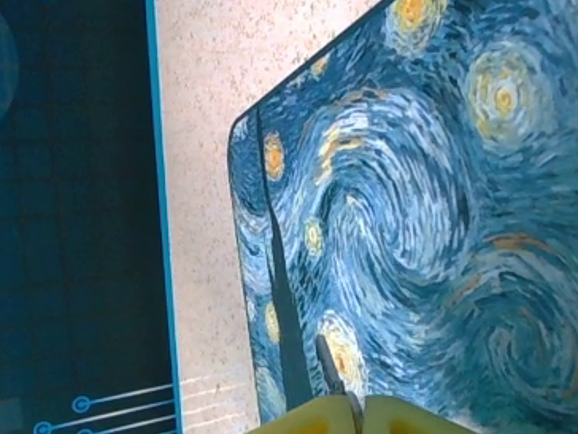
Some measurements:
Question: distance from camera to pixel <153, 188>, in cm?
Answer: 70.0

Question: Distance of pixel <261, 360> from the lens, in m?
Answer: 0.181

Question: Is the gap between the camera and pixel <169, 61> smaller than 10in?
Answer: No

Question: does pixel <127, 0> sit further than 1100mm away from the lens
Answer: No

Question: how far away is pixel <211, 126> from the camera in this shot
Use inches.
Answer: 18.2

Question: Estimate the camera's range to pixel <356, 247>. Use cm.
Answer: 12.6

